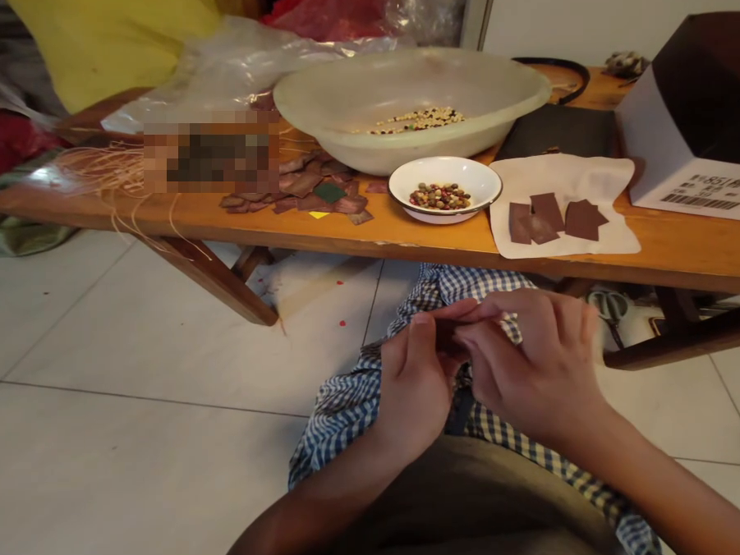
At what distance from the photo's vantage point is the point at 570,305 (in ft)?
0.41

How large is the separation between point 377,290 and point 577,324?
608 millimetres

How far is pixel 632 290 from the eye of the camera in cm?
61.8

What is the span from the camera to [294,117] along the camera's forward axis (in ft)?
0.90

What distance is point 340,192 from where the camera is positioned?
1.062 feet

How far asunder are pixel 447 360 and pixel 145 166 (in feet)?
1.67

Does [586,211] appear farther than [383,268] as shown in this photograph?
No

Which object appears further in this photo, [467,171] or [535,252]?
[467,171]

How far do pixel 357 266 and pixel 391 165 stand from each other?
50.9 cm

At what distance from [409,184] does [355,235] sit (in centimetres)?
10.2

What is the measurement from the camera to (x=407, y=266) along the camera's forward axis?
0.75 m

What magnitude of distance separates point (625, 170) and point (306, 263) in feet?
2.48

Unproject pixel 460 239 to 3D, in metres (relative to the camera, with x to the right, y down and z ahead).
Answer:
(0.095, -0.053, 0.261)

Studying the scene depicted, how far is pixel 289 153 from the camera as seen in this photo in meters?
0.38

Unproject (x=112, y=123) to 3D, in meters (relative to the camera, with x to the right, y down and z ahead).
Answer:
(-0.400, -0.323, 0.465)

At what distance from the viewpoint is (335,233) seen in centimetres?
29.1

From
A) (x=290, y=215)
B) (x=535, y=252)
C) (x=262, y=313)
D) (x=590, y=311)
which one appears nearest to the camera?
(x=590, y=311)

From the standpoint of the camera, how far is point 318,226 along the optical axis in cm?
30.0

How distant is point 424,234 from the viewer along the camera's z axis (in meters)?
0.27

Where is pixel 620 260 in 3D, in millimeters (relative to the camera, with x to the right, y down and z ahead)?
(245, -22, 222)

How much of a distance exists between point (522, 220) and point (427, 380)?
226 mm

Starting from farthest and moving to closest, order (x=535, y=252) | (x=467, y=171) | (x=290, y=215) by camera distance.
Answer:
1. (x=290, y=215)
2. (x=467, y=171)
3. (x=535, y=252)
